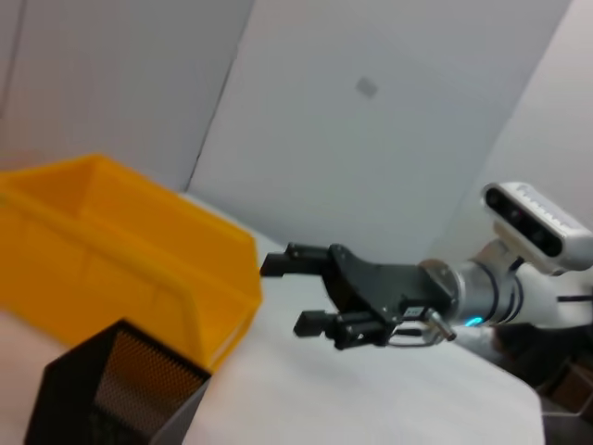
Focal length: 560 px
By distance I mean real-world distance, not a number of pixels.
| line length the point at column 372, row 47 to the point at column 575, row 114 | 216.7 cm. |
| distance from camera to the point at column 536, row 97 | 262.0 cm. |
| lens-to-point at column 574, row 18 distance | 246.7 cm. |
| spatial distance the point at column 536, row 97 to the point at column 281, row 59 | 214.5 cm. |
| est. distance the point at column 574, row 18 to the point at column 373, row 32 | 209.7 cm. |
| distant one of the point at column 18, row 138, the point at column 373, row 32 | The point at column 373, row 32. |
